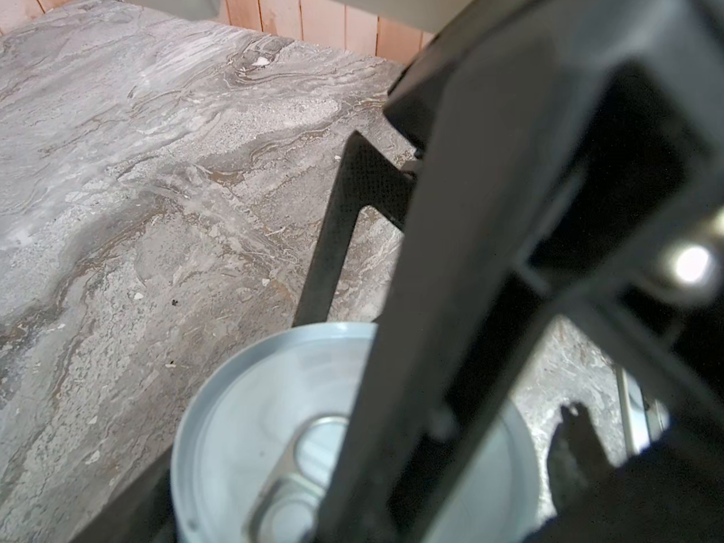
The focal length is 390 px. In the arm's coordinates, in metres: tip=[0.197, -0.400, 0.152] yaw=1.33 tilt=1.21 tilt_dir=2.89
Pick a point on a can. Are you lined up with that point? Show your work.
Can: pixel (266, 415)
Spot straight below the gripper: (372, 449)
Error right in the image: about -0.025 m
Error up in the image: about 0.004 m
Image right, in the arm's axes = (cos(yaw), sin(yaw)) = (cos(1.33), sin(1.33)) = (0.238, 0.971)
Image up, in the arm's axes = (-sin(yaw), cos(yaw)) = (-0.971, 0.238)
Move = error right * image right + error up * image up = -0.025 * (0.238, 0.971) + 0.004 * (-0.971, 0.238) = (-0.010, -0.023) m
Goal = tip + move = (0.197, -0.400) + (-0.010, -0.023) = (0.187, -0.423) m
Length of the move = sqrt((-0.010)^2 + (-0.023)^2) = 0.025 m
Lined up (within 0.02 m)? 0.025 >= 0.02, so no
